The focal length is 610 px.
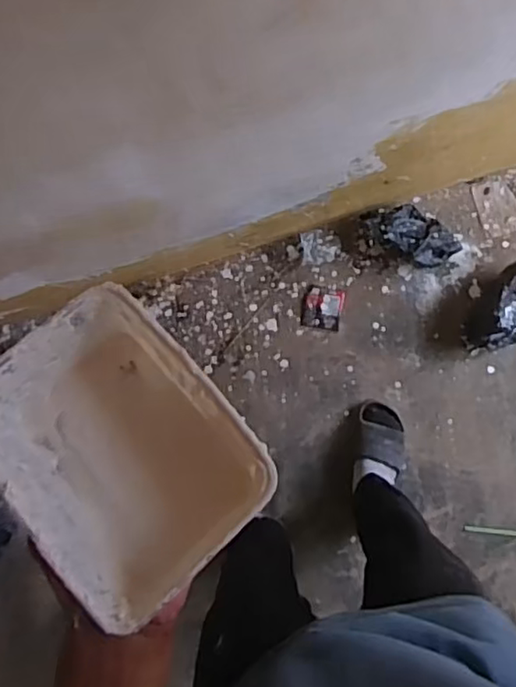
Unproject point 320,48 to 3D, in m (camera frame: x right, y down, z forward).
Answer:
(0.060, -0.286, 0.551)

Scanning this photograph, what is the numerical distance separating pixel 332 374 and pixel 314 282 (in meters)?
0.207

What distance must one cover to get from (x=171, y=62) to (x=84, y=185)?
285 mm

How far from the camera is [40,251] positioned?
101.9 centimetres

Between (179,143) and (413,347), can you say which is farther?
(413,347)

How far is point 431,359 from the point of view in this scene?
4.318ft

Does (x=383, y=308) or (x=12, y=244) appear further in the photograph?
(x=383, y=308)

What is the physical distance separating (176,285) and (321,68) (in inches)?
33.45

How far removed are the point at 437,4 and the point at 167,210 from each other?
535 mm

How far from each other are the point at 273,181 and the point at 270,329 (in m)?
0.499

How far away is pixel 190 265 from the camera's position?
4.399 feet

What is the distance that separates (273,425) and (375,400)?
0.229 m

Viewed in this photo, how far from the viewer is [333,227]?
131.8 cm

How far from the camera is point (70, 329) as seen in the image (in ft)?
1.347

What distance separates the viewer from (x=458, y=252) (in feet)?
4.243

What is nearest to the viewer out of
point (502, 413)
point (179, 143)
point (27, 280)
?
point (179, 143)

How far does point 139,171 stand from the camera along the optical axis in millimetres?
759

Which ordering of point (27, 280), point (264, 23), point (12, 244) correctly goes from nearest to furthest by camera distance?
point (264, 23) → point (12, 244) → point (27, 280)

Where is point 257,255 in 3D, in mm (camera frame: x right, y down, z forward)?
(1, -206, 1376)

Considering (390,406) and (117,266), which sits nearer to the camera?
(117,266)

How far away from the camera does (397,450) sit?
1286 mm

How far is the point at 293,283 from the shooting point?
1365mm

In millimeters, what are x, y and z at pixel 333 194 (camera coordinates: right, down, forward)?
(146, -290, 1137)
